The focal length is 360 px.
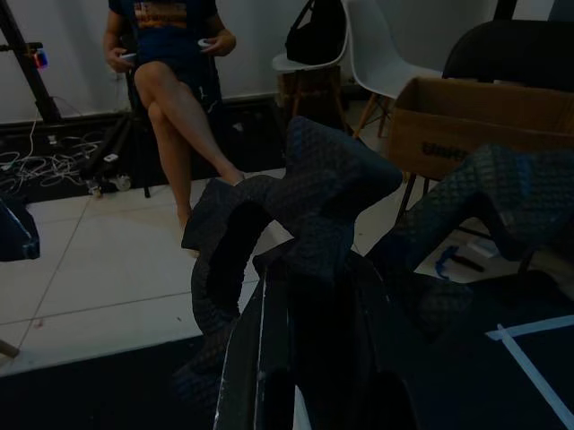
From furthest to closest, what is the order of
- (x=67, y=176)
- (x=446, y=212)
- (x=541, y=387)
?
(x=67, y=176), (x=541, y=387), (x=446, y=212)

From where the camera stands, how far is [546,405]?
31.81 inches

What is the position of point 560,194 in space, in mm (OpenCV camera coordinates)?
(67, -4, 90)

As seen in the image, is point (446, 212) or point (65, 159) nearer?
point (446, 212)

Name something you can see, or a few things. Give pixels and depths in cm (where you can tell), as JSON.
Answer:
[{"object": "white chair", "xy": [382, 46]}, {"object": "seated person", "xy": [169, 55]}, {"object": "black chair", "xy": [516, 55], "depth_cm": 100.4}]

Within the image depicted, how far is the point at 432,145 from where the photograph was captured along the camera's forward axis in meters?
0.88

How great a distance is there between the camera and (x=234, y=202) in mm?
111

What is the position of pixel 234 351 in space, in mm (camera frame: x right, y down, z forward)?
(-11, 28, 73)

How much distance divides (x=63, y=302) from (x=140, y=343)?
35.6cm

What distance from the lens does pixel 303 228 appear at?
3.49 inches

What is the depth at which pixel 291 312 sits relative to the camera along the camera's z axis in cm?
7.7

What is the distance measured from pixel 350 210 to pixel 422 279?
0.03 metres

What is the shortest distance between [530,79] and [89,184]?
5.400 feet

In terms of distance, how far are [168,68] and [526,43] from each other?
1.05m

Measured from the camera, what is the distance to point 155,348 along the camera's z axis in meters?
0.98

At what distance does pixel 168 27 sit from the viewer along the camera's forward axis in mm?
1379

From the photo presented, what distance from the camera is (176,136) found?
1208 millimetres

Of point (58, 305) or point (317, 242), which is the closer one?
point (317, 242)
